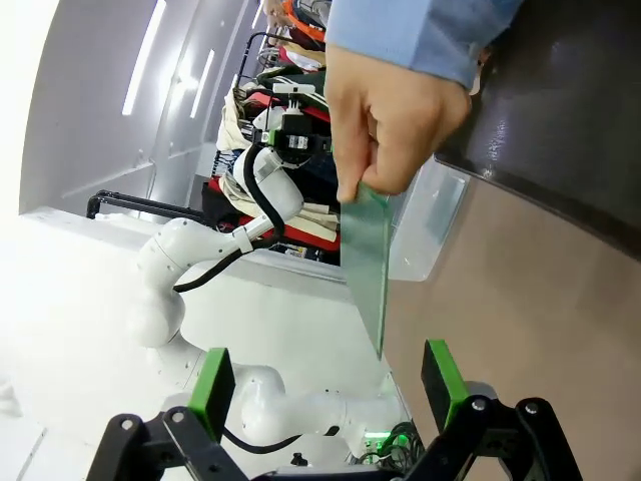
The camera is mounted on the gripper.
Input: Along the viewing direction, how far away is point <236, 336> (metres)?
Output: 1.919 metres
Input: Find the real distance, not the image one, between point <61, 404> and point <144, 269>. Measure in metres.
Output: 2.404 metres
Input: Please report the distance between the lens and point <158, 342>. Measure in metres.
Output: 0.697 metres
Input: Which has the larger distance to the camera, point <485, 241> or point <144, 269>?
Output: Point <144, 269>
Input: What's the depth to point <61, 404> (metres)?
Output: 2.064 metres
